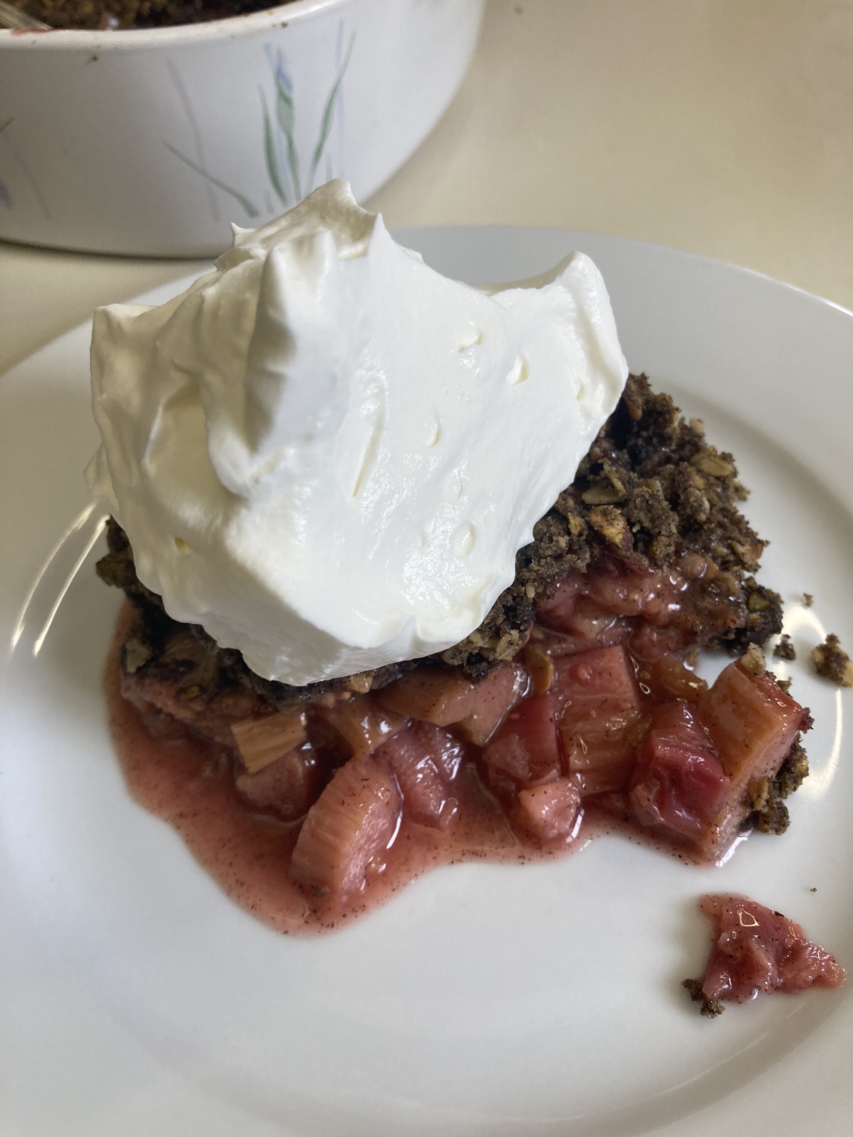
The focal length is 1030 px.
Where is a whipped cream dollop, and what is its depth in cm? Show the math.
Location: (346, 437)
Edge pixels: (109, 505), (619, 355)
Apparent size = sqrt((619 - 109)^2 + (505 - 355)^2) = 532 px
Physical size: about 7.3 cm
Distance = focal length * physical size / apparent size = 1030 * 7.3 / 532 = 14.1 cm
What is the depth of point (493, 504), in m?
0.155
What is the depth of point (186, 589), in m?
0.140
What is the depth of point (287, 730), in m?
0.172
